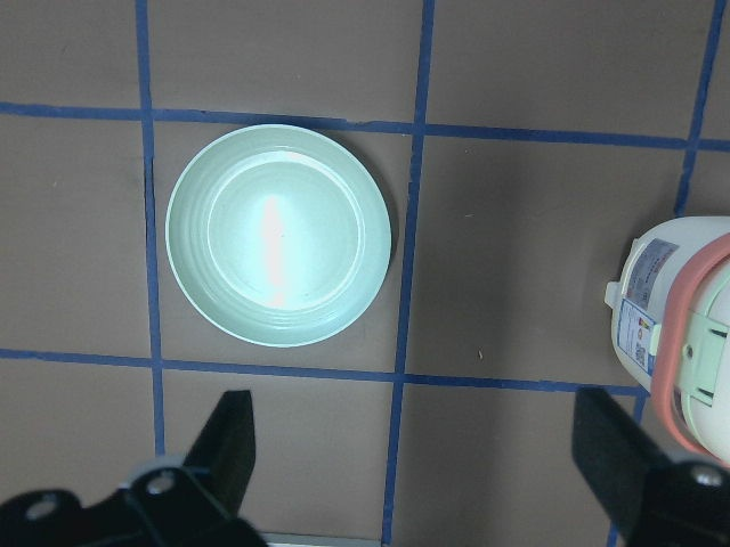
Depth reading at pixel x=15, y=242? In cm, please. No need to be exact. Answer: 50
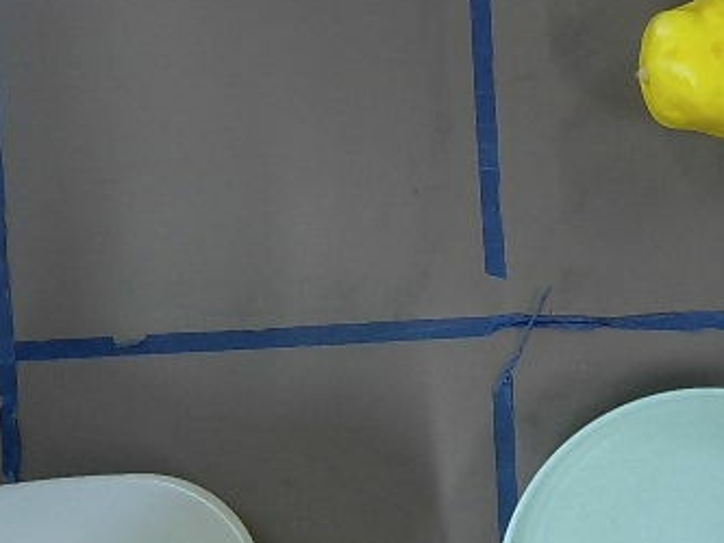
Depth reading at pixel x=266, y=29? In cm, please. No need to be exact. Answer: 49
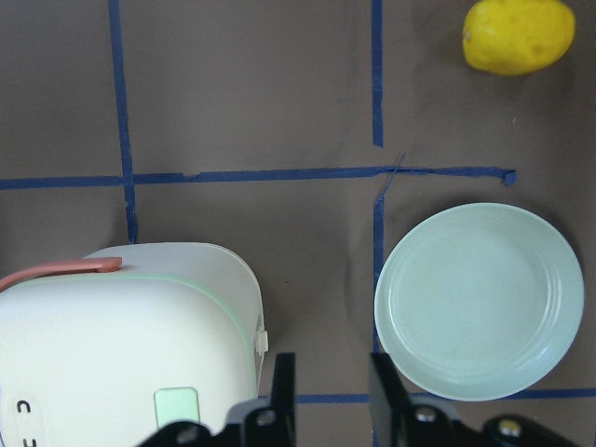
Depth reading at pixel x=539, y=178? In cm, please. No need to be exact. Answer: 41
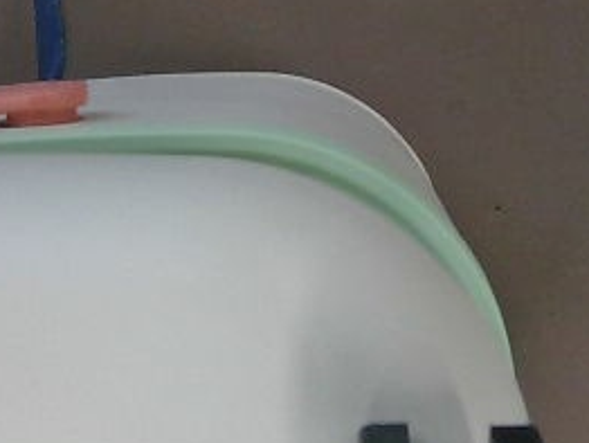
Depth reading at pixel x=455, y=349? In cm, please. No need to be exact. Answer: 18
